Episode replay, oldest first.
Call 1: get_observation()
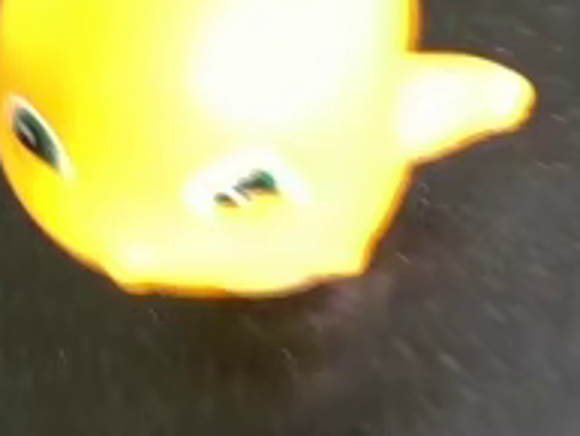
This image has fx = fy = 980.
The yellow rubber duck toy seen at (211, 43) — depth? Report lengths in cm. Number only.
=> 11.8
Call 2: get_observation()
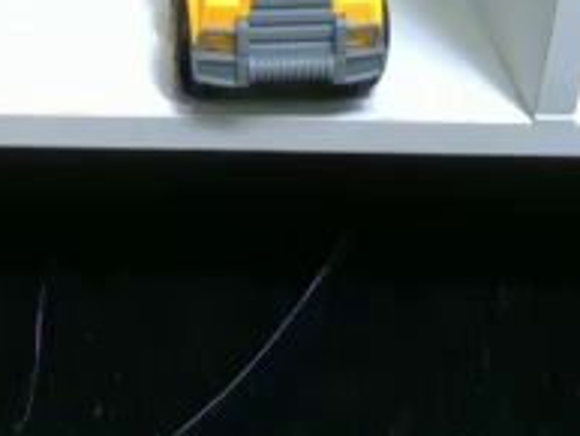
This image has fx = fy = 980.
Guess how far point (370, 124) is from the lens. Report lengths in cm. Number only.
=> 29.7
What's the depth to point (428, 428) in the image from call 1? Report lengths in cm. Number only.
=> 23.6
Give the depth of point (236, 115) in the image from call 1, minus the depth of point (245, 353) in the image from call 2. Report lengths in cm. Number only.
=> -22.6
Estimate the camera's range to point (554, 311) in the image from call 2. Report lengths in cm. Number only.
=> 37.8
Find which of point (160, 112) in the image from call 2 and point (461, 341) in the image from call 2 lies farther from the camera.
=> point (461, 341) in the image from call 2
